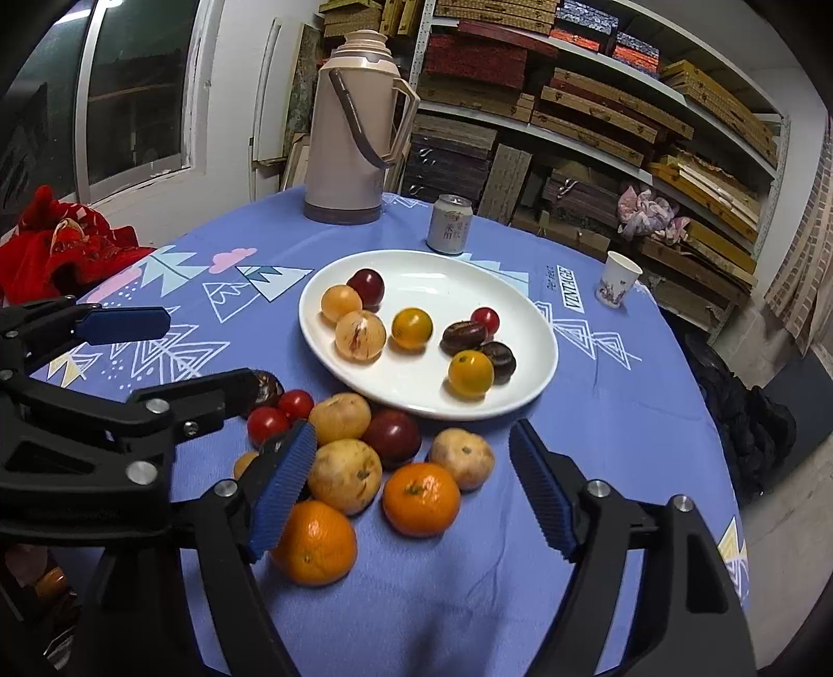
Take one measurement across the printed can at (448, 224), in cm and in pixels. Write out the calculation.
Actual size ≈ 6.4 cm
Edges: (430, 220), (469, 229)
Size in the image = √((469 − 430)² + (229 − 220)²) = 40 px
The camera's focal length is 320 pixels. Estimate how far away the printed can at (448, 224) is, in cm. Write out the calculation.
Depth = focal length × actual size ÷ size in the image = 320 × 6.4 ÷ 40 = 51.2 cm
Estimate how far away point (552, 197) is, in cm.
123.6
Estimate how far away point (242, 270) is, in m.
0.380
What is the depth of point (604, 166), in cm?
111.6
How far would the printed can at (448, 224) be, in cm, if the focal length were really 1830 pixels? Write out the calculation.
Depth = focal length × actual size ÷ size in the image = 1830 × 6.4 ÷ 40 = 292.8 cm
